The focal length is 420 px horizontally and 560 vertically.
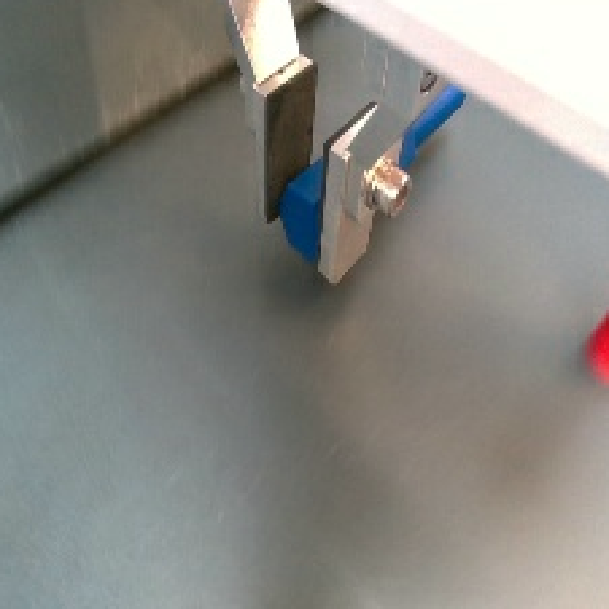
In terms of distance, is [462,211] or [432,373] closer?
[432,373]

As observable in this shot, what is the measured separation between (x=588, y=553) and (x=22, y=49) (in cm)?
23.1

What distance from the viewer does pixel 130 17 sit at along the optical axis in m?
0.187

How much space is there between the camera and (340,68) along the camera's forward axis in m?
0.231

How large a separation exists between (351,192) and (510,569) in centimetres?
8.7

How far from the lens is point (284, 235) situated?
0.549ft

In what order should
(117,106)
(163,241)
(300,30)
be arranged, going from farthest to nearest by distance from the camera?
(300,30) > (117,106) > (163,241)

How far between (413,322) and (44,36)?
16.9 centimetres

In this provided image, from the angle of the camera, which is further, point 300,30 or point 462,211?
point 300,30

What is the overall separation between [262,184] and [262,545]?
0.284 feet

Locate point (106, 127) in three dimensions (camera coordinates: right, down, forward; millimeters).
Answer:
(-87, -58, 181)

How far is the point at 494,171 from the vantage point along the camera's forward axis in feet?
0.635

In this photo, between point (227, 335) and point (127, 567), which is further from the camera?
point (227, 335)

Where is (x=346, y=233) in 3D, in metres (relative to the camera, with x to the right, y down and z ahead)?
(0.013, -0.017, 0.136)

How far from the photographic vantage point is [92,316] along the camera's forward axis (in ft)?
0.474

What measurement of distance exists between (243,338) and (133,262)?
0.167 ft

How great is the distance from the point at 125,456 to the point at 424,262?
0.117 meters

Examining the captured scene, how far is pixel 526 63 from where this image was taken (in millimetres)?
63

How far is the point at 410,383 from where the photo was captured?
5.43 inches

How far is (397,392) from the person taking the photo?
0.136 meters

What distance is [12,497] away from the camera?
11.3 centimetres

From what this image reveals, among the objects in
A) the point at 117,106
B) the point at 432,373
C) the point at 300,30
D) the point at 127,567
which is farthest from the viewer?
the point at 300,30

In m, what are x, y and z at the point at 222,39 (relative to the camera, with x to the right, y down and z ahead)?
(-0.042, -0.102, 0.214)
